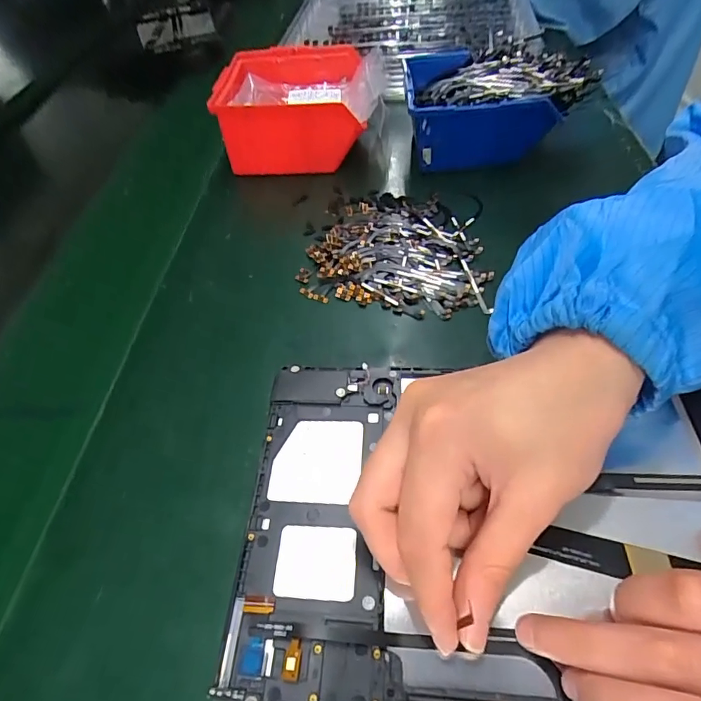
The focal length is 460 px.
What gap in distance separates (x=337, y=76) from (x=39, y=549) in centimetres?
45.0

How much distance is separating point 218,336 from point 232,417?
0.07 meters

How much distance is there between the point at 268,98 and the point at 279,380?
1.037 ft

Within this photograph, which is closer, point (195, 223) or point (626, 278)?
point (626, 278)

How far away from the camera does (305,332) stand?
31.4 centimetres

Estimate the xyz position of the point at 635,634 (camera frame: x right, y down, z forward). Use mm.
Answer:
(87, 86, 142)

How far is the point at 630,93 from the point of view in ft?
2.17

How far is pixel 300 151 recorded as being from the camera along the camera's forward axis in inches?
15.80

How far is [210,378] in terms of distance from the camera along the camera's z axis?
293 millimetres

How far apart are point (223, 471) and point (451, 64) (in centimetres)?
39.5

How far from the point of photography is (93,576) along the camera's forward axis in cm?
21.4

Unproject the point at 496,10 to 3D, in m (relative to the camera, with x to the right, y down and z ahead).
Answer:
(0.153, -0.360, 0.493)

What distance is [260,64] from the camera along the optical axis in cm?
44.0

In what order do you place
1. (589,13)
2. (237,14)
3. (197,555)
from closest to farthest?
1. (197,555)
2. (589,13)
3. (237,14)

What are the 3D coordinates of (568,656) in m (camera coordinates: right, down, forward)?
(0.071, 0.100, 0.152)

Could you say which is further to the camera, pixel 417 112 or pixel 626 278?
pixel 417 112

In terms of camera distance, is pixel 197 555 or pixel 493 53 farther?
pixel 493 53

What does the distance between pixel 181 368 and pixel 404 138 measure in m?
0.33

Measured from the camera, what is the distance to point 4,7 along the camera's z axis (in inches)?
36.97

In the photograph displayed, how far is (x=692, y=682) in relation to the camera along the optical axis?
0.421ft

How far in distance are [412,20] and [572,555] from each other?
21.14 inches

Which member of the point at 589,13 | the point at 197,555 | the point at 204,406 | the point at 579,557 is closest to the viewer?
the point at 579,557

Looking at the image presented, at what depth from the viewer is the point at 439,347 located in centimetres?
29.1
